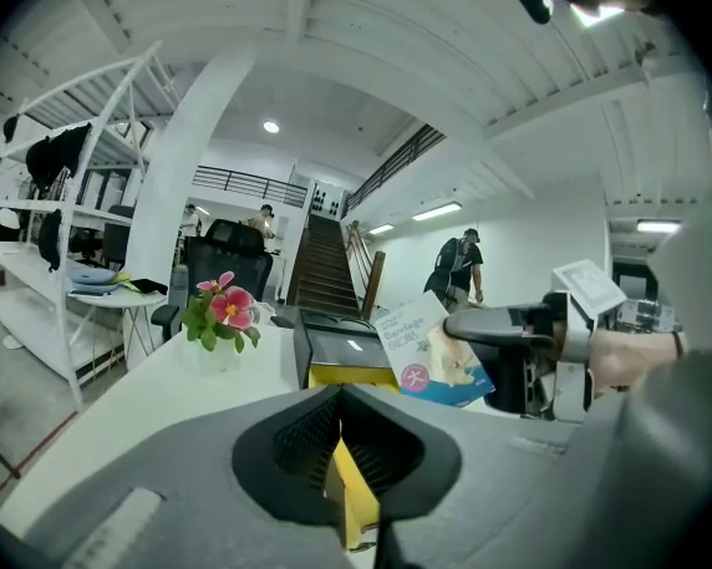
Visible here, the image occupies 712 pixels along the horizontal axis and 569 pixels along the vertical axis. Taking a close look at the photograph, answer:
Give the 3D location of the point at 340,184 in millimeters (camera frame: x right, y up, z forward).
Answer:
(-644, 4426, 7812)

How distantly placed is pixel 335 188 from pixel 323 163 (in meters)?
1.421

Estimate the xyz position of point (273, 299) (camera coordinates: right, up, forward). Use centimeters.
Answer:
(-140.5, -24.9, 300.9)

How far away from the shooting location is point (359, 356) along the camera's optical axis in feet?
1.050

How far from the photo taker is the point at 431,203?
3.553 meters

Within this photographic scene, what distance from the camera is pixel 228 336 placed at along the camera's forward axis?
20.4 centimetres

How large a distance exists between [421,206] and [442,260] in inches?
80.94

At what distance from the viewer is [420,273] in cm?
413.6

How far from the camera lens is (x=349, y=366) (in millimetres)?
279

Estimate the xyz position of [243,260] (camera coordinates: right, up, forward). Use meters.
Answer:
(-0.668, 0.147, 1.008)

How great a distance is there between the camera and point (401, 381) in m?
0.191

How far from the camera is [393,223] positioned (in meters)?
5.194

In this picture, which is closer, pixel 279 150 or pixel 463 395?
pixel 463 395

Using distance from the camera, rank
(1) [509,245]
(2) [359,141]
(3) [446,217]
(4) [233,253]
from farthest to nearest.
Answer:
1. (2) [359,141]
2. (3) [446,217]
3. (1) [509,245]
4. (4) [233,253]

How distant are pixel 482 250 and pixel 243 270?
3280mm

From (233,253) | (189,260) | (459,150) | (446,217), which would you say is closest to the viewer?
(189,260)

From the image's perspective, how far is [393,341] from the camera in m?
0.223

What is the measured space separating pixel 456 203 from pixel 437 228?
3.804 feet

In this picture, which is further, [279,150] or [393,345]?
[279,150]

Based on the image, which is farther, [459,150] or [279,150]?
[279,150]

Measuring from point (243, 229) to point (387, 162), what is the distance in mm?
4393

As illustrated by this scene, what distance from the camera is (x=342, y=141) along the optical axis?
566.7 centimetres

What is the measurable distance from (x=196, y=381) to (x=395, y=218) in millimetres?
5176
